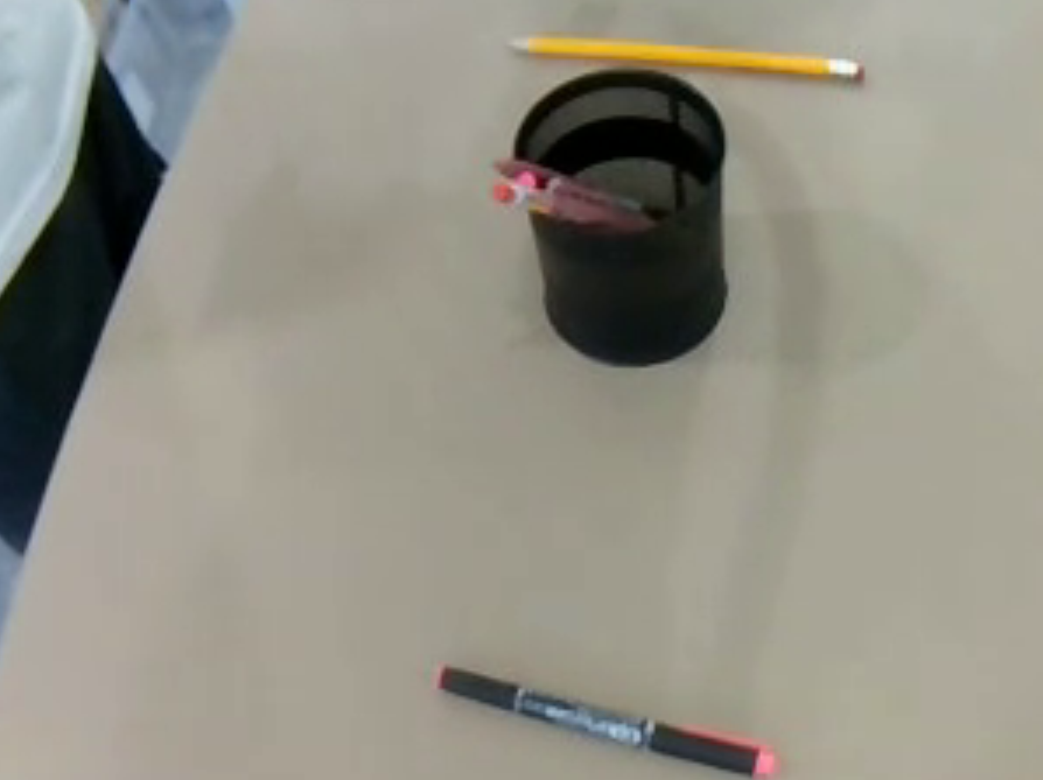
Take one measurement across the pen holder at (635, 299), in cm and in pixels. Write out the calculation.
True size ~ 12.5 cm
Opposite edges: (617, 71), (624, 365)
Size in the image = sqrt((624 - 617)**2 + (365 - 71)**2) = 294 px
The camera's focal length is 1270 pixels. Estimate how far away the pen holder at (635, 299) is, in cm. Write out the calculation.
Depth = focal length * true size / size in the image = 1270 * 12.5 / 294 = 54.0 cm
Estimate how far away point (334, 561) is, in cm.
52.3
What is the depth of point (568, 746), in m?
0.486
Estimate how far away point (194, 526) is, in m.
0.533
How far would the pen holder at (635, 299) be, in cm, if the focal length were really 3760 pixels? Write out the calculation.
Depth = focal length * true size / size in the image = 3760 * 12.5 / 294 = 159.9 cm
